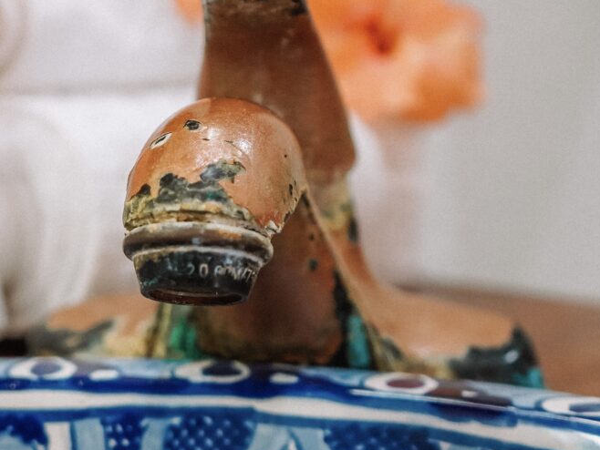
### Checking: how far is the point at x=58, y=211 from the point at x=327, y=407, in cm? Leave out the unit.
15.6

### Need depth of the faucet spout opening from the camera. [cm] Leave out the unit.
27.8

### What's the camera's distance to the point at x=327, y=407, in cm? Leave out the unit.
35.8

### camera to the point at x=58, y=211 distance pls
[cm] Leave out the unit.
48.0

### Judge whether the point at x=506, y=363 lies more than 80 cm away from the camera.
no

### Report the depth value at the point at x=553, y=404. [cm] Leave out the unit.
34.6

